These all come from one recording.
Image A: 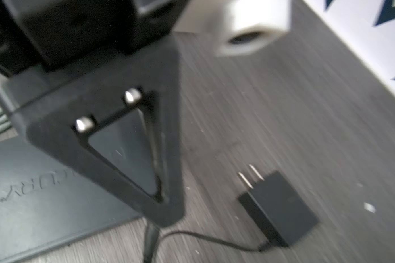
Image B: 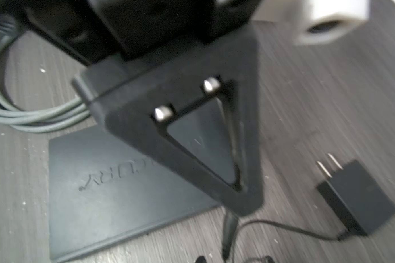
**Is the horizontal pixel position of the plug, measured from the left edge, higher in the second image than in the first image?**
yes

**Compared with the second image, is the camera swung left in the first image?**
no

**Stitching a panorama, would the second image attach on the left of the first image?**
yes

